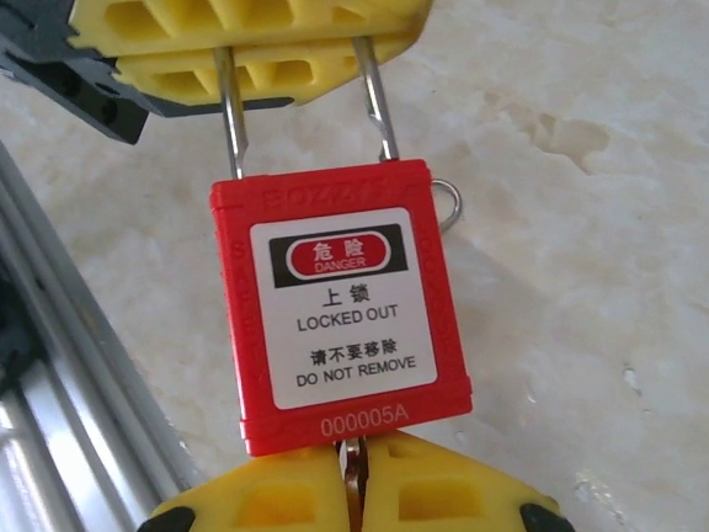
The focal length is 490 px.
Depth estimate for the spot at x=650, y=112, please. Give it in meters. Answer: 0.254 m
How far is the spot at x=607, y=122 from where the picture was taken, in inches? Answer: 10.2 in
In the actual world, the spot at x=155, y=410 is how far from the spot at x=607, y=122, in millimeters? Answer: 309 mm
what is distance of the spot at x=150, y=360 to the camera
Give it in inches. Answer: 12.1 in
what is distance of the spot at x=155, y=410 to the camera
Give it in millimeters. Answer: 295 mm
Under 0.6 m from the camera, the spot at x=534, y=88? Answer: yes
